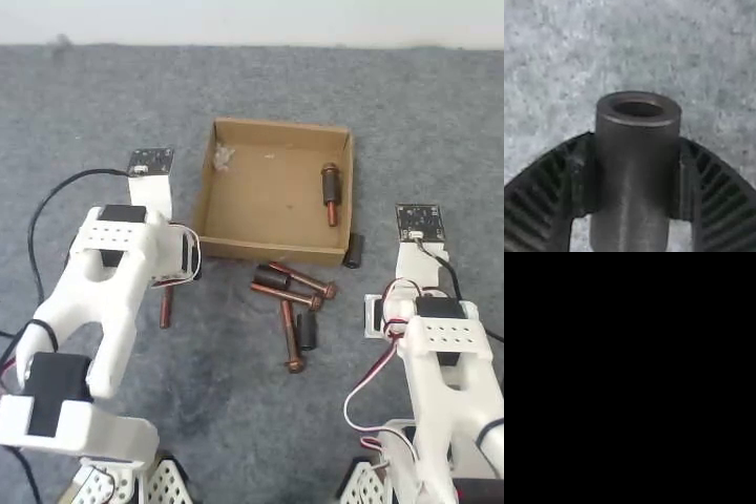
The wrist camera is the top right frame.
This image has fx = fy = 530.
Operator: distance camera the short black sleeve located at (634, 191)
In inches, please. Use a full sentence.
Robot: The z-distance from the camera to the short black sleeve located at (634, 191) is 4.5 in.
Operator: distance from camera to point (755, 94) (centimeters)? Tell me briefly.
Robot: Along the camera's viewing axis, point (755, 94) is 13.1 cm out.
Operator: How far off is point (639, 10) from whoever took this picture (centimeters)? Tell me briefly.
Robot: The distance between the lens and point (639, 10) is 12.8 cm.
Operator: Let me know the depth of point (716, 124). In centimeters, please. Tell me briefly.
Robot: The range from the camera to point (716, 124) is 13.4 cm.
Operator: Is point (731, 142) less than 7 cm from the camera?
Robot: Nope.
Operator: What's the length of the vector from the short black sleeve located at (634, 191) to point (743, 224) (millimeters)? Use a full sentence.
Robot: In the real scene, the short black sleeve located at (634, 191) and point (743, 224) are separated by 25 mm, point to point.
